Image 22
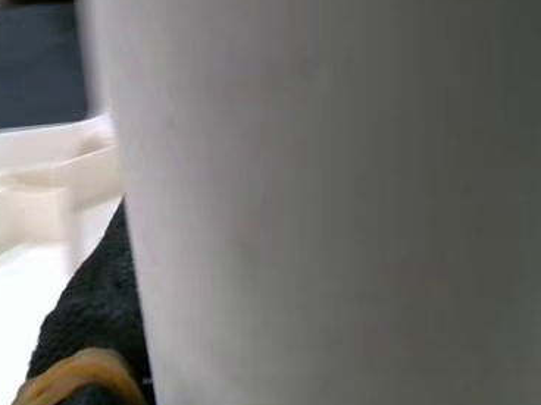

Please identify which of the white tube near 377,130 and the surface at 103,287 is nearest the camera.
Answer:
the white tube near 377,130
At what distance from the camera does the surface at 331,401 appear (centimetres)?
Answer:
6.0 cm
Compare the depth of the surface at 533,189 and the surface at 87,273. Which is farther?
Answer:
the surface at 87,273
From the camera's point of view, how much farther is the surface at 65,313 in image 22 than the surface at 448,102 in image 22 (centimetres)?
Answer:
2.8 cm
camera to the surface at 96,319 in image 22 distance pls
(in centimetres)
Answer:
7.1 cm
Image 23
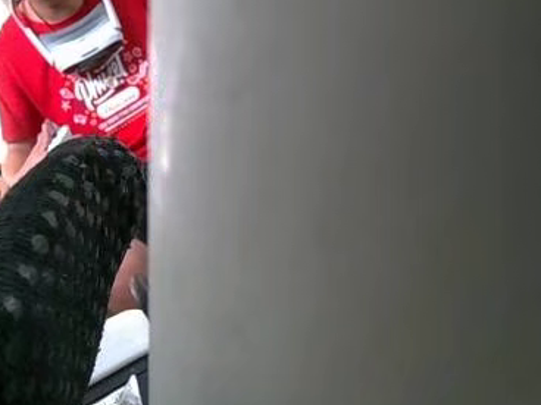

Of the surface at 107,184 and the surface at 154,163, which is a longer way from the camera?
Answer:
the surface at 107,184
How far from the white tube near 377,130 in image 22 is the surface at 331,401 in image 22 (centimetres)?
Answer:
2.9 cm
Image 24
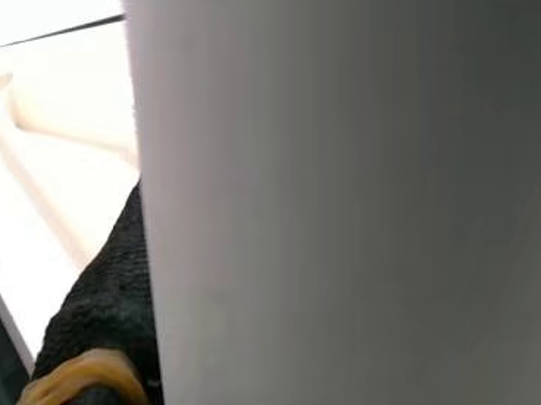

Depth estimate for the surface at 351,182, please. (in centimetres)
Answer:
4.8 cm
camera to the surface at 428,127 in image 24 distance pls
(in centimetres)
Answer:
4.5 cm
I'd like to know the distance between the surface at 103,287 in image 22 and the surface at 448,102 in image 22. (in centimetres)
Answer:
4.8 cm
